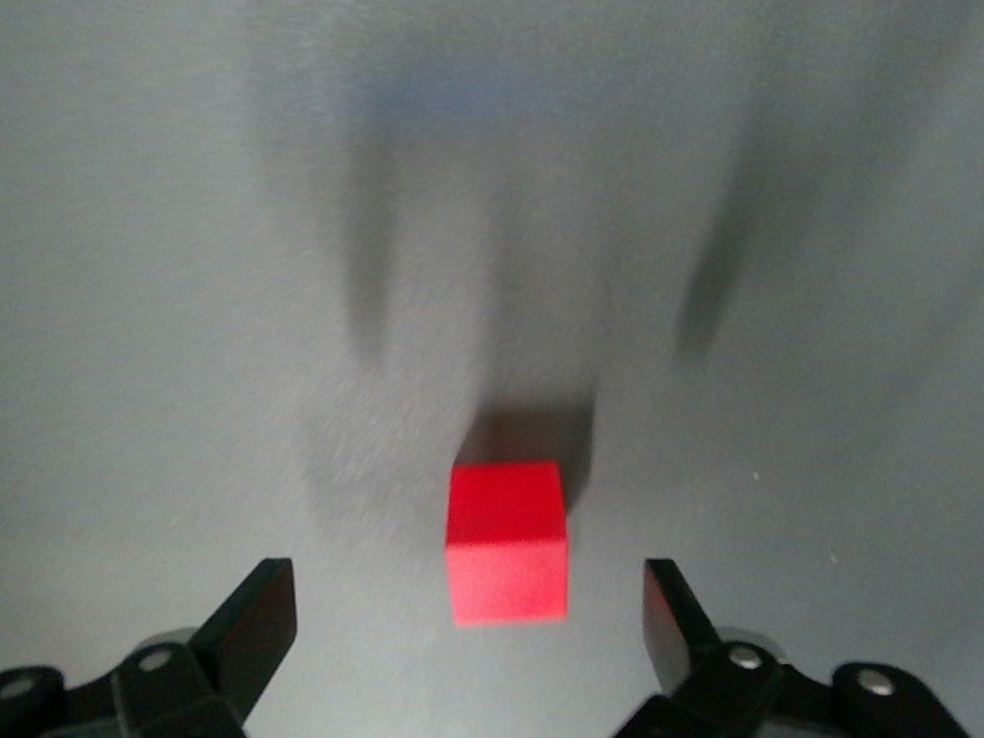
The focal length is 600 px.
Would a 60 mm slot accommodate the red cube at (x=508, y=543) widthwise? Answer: yes
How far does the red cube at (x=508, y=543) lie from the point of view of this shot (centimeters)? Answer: about 16.4 cm
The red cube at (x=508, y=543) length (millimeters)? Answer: about 48 mm
